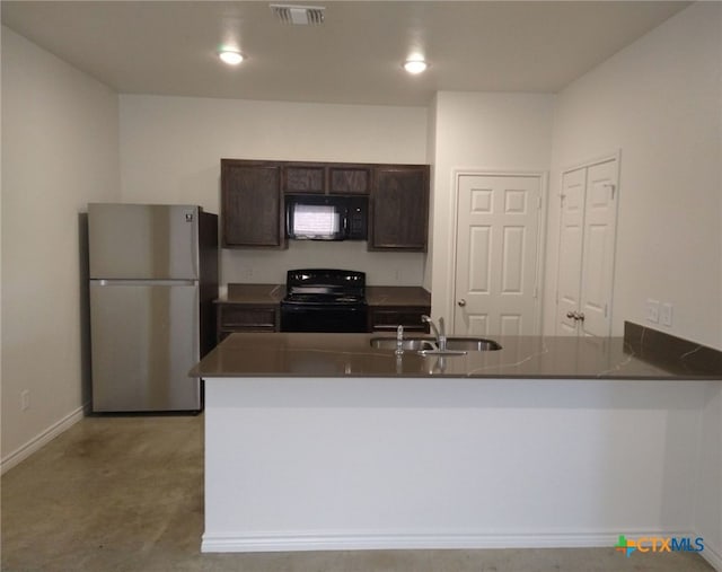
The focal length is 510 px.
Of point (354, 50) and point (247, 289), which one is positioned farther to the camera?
point (247, 289)

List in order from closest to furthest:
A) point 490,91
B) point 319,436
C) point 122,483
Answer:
point 319,436
point 122,483
point 490,91

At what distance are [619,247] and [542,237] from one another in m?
1.20

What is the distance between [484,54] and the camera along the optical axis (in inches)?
133

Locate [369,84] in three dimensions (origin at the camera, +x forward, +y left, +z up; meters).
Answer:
(4.09, -0.07, 1.60)

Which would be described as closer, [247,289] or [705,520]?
[705,520]

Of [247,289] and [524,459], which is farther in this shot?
[247,289]

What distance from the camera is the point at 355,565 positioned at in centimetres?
227

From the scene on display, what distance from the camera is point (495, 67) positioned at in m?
3.63

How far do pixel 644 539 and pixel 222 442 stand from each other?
6.70 ft

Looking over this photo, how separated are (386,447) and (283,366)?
607 mm

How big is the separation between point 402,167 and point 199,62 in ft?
6.05

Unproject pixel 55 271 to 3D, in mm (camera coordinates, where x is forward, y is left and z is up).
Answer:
(3625, 2149, 103)

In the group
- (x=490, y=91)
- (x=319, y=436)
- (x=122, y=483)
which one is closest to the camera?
(x=319, y=436)

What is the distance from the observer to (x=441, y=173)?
436cm

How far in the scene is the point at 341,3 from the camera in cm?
265

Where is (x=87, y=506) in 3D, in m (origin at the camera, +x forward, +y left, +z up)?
(2.76, 1.47, -1.18)

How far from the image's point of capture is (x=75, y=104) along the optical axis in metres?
3.89

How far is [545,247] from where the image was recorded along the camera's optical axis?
4387 mm

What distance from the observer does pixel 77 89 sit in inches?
154

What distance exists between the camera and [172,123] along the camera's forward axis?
4.71 metres

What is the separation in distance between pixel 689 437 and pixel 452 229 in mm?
2408

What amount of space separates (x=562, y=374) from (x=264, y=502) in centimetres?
147
